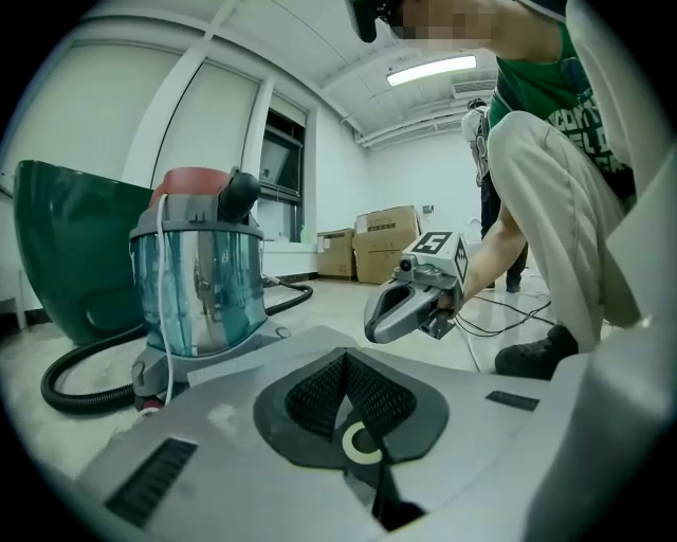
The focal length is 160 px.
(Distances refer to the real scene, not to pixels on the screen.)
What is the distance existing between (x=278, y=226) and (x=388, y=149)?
2.59 meters

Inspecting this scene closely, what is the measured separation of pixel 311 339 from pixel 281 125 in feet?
8.87

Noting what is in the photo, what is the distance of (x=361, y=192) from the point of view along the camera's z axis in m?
2.69

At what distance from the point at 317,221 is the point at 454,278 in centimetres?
185.5

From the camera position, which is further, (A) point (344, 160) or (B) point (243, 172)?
(A) point (344, 160)

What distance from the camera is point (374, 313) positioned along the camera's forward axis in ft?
0.64

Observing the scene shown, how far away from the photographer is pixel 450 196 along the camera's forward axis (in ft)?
7.04

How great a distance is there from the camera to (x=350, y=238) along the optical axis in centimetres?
152.5

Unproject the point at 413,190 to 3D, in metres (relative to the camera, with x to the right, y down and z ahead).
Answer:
(1.257, -1.381, 2.486)

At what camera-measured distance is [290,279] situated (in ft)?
5.26

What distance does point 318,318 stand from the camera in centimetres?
66.8

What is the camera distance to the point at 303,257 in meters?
1.74

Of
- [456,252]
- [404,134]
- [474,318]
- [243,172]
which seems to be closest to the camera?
[456,252]

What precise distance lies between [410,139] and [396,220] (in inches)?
95.32

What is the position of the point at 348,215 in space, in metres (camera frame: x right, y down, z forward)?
(0.120, -0.831, 2.392)

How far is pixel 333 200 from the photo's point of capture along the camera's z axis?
2116 mm

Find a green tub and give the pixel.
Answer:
(63,254)

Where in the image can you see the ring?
[364,443]

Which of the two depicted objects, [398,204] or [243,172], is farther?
[398,204]
